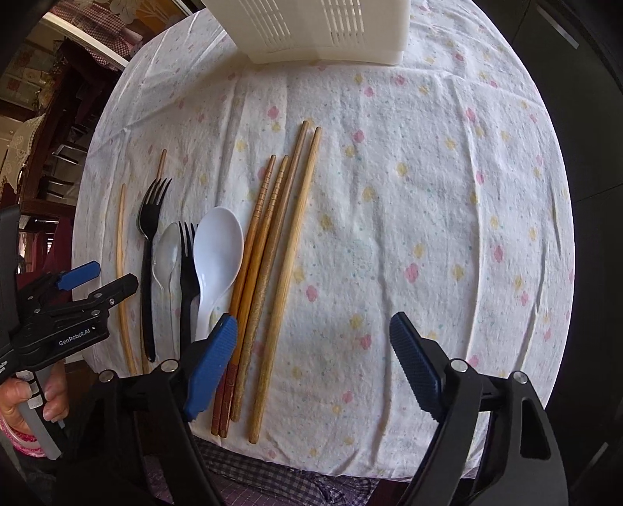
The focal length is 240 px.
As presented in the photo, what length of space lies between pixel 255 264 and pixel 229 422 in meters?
0.14

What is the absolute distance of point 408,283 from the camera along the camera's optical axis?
5.09 inches

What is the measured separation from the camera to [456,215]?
4.85 inches

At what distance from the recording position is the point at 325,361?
14.0 cm

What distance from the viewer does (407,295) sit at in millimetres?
129

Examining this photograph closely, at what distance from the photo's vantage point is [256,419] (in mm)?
147

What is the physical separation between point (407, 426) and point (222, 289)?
160 mm

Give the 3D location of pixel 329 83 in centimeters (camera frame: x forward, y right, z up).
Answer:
(14.4, 1.5, 12.9)

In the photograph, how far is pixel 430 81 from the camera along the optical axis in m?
0.13

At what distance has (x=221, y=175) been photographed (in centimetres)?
16.1

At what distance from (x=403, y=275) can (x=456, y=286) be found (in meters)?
0.03

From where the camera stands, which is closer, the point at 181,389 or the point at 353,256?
the point at 181,389

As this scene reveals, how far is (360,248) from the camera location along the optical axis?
13.7 centimetres

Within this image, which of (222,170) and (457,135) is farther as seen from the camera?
(222,170)

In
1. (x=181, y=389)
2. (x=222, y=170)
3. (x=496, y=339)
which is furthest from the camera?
(x=222, y=170)

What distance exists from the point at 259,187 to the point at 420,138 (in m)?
0.11

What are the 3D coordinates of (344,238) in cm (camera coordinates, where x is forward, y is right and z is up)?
(13.9, 2.0, 1.1)

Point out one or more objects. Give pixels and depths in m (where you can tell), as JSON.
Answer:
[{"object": "white flowered cloth", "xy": [428, 194], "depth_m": 0.128}, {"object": "white slotted holder", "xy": [311, 30]}]
